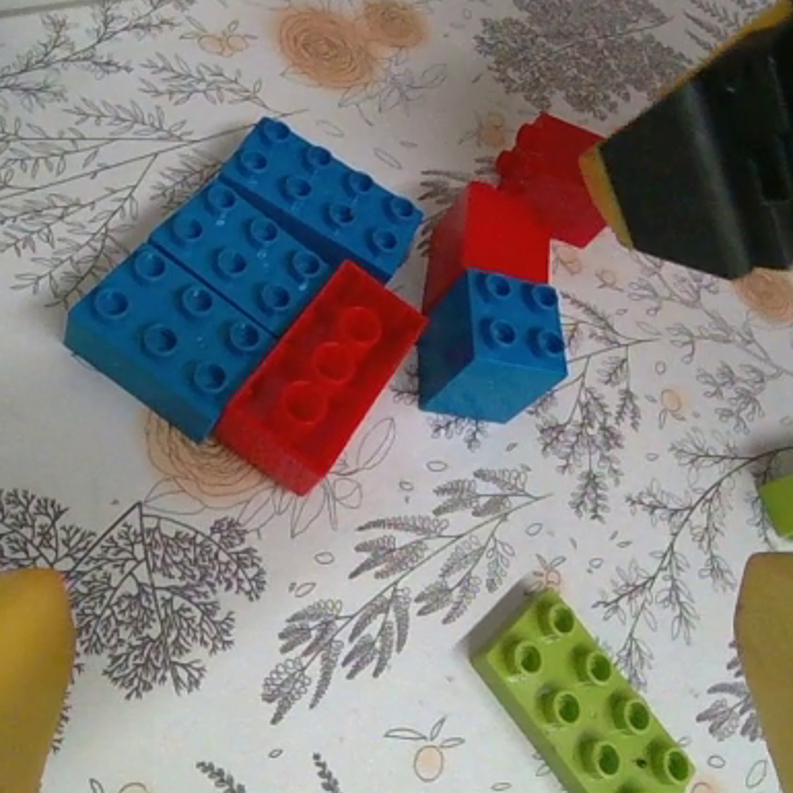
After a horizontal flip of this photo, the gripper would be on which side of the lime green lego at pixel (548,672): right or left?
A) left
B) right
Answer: B
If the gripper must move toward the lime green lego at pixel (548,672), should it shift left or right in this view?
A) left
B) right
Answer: B
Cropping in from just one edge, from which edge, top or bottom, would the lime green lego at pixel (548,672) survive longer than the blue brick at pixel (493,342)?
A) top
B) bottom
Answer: A
